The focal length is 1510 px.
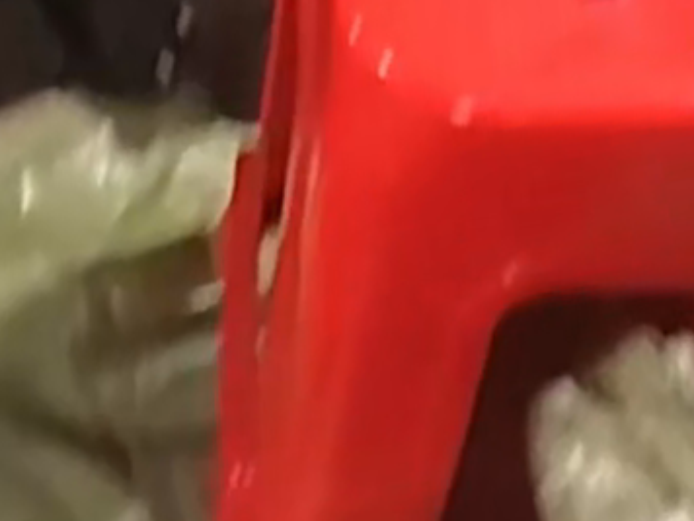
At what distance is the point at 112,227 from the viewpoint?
1.10m

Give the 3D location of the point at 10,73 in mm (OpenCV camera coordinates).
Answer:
(-255, -142, 1129)

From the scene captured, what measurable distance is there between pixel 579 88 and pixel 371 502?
245mm

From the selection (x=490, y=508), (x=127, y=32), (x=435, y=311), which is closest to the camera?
(x=435, y=311)

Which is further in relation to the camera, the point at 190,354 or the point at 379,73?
the point at 190,354

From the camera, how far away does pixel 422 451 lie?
66.6 cm

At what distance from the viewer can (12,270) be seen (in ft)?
3.49

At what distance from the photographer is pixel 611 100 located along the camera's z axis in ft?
1.77

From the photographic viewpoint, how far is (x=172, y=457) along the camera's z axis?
38.58 inches

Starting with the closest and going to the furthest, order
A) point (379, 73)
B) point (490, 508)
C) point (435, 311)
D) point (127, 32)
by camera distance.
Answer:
point (379, 73)
point (435, 311)
point (490, 508)
point (127, 32)

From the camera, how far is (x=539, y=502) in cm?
96.5

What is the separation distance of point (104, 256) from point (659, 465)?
1.324 ft

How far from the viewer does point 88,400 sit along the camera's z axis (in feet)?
3.30

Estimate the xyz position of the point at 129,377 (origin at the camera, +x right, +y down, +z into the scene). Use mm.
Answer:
(-145, 78, 1012)

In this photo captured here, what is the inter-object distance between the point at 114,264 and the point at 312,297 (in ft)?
1.53

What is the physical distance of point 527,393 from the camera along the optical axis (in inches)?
39.77

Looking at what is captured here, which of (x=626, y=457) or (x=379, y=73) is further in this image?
(x=626, y=457)

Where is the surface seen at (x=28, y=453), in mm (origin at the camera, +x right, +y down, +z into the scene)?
(-207, 125, 985)

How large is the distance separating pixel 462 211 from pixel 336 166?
5.0 cm

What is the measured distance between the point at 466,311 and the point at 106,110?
1.986 feet

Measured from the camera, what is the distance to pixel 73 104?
1144 millimetres

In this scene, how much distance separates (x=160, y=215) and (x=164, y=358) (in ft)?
0.46
